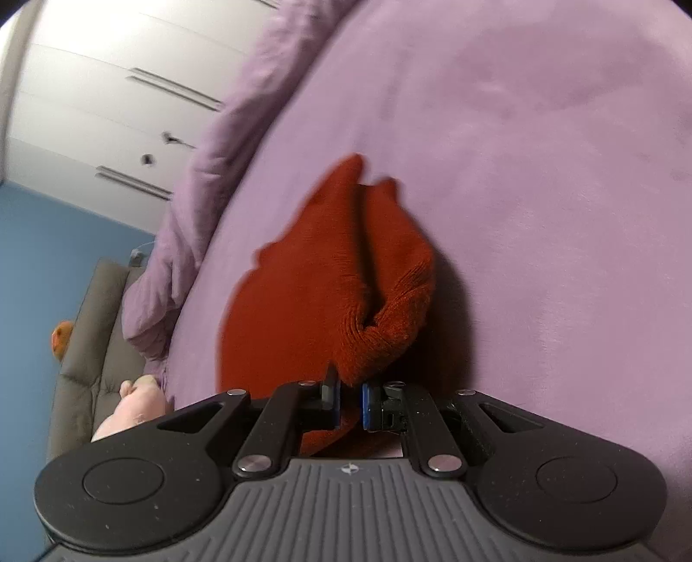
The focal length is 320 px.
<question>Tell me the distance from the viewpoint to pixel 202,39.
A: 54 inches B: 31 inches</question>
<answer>A</answer>
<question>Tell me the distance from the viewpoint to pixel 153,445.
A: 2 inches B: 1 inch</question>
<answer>A</answer>
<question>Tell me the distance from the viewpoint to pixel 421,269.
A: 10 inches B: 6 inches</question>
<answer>B</answer>
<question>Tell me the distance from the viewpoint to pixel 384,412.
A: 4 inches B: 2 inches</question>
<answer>A</answer>
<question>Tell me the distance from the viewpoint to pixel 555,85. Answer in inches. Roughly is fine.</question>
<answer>5 inches</answer>
